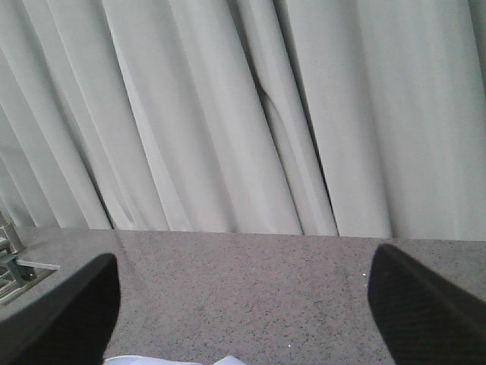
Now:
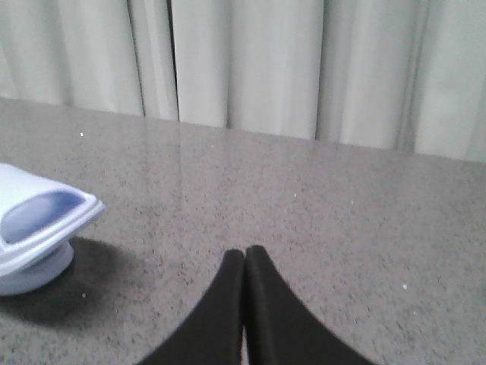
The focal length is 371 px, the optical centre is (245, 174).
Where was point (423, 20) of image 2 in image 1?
out of view
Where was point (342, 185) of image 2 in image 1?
out of view
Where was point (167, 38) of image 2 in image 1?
[315, 162]
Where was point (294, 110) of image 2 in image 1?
[474, 213]
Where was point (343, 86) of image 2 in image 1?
out of view
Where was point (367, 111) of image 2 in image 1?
out of view
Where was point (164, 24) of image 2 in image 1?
[310, 151]
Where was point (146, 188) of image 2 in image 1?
[331, 342]
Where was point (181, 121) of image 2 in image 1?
[342, 235]
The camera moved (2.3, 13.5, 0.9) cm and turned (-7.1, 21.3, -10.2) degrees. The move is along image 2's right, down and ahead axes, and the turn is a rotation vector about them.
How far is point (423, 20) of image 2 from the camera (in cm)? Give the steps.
Match in image 1: out of view, so can't triangulate
Depth: about 57.0 cm
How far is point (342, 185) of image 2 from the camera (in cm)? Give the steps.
Match in image 1: out of view, so can't triangulate
Depth: about 52.4 cm
